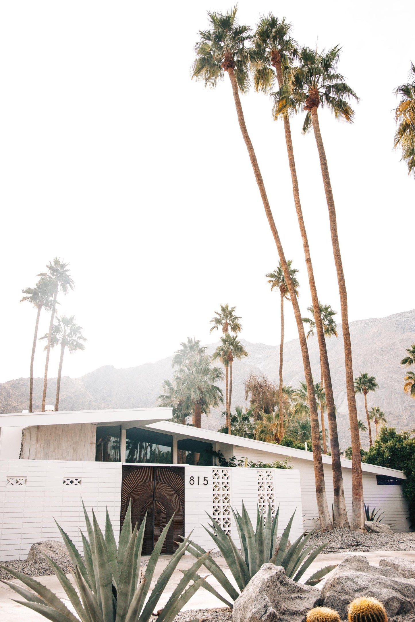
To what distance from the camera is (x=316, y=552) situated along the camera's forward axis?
16.0 ft

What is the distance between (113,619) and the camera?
3.20 metres

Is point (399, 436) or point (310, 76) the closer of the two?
point (310, 76)

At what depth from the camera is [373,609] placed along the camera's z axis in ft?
11.8

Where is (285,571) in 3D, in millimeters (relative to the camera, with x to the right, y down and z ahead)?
(826, 2774, 4918)

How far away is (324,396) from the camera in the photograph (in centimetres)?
4219

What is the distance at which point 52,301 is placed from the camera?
4028 cm

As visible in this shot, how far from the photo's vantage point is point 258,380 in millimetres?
38344

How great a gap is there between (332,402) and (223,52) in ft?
47.0

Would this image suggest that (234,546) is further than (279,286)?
No

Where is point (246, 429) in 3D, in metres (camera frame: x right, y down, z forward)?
(2.84, 8.53, 33.31)

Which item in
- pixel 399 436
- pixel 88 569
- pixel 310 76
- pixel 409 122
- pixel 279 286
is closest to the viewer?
pixel 88 569

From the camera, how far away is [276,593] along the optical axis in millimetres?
4000

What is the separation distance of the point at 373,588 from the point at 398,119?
1469 centimetres

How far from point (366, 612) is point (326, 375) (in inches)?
585

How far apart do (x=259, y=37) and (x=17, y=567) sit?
19.5 metres

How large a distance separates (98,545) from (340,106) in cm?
1875

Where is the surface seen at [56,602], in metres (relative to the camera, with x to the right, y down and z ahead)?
(-1.00, 1.94, 3.07)

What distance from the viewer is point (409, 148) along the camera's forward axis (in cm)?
1567

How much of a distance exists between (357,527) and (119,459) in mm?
8495

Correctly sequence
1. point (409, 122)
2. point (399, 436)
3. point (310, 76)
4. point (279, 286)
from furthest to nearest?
point (279, 286)
point (399, 436)
point (310, 76)
point (409, 122)

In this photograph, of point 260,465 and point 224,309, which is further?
point 224,309

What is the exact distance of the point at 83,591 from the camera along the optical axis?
3.12 m
